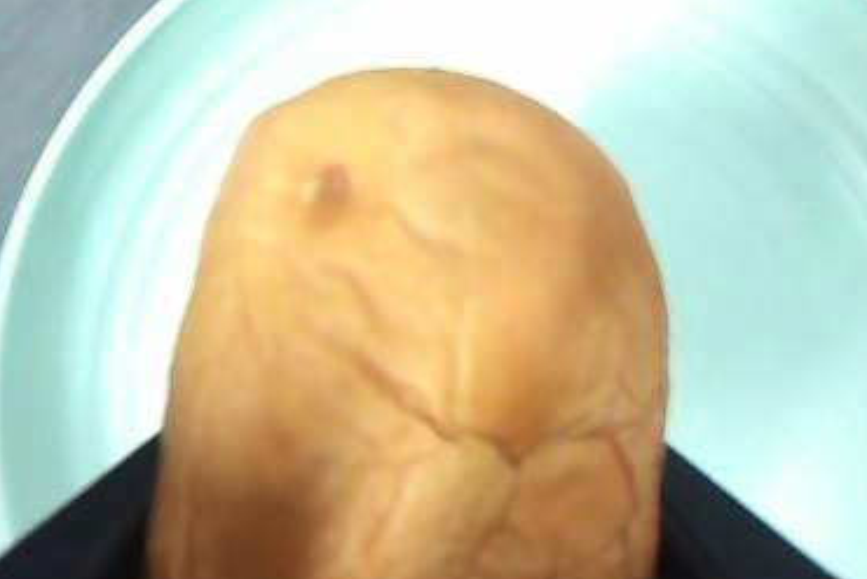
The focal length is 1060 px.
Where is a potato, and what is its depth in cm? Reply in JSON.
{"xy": [404, 540], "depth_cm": 7.6}
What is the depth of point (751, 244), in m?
0.210
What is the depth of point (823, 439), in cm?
20.4
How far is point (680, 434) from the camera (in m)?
0.207
